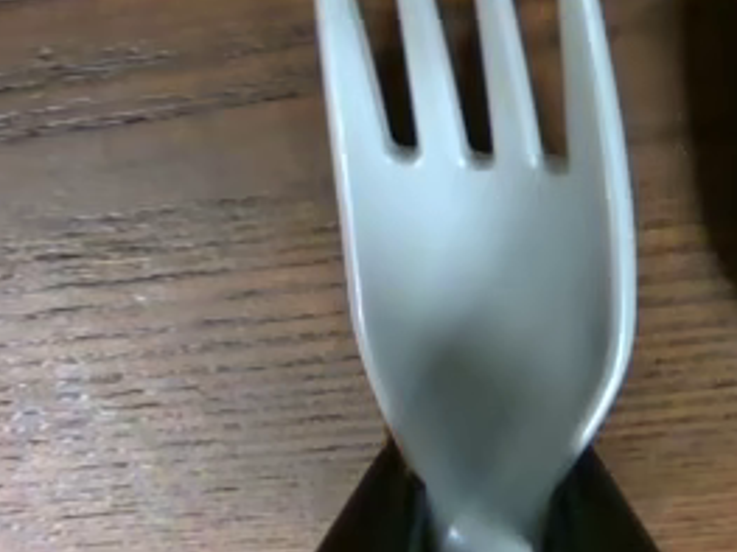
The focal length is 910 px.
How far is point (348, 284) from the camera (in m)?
0.084
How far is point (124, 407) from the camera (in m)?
0.094
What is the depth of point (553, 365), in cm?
8.5
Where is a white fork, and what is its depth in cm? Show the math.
Location: (488, 236)
Endpoints: (348, 290), (635, 256)
Size in pixels = √((635 − 348)² + (290 − 256)²) = 289 px
Physical size ≈ 2.6 cm
Depth = focal length × physical size / size in pixels = 910 × 2.6 / 289 = 8.2 cm
